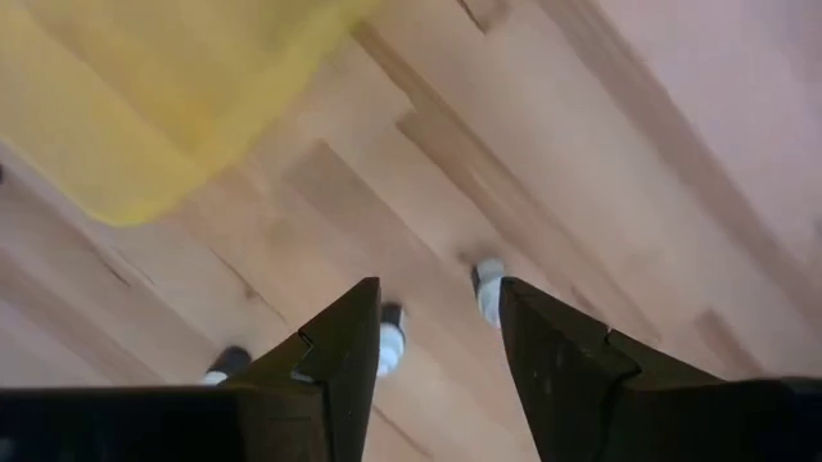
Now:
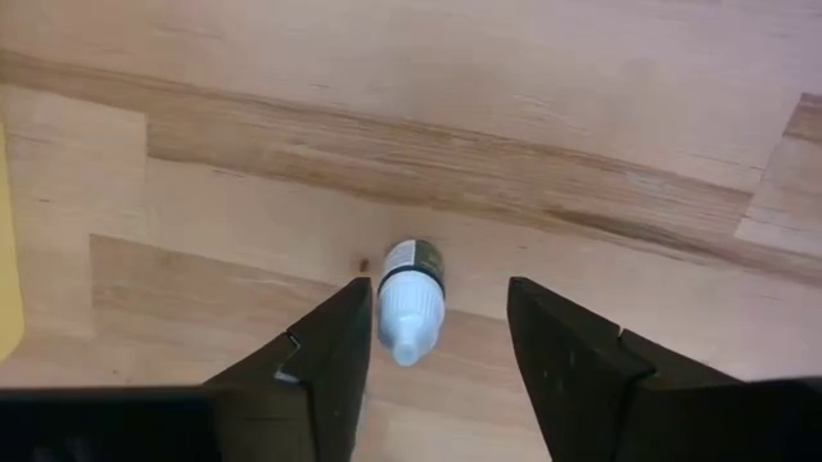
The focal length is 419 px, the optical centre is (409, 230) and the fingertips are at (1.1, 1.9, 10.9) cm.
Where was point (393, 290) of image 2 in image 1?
[484, 294]
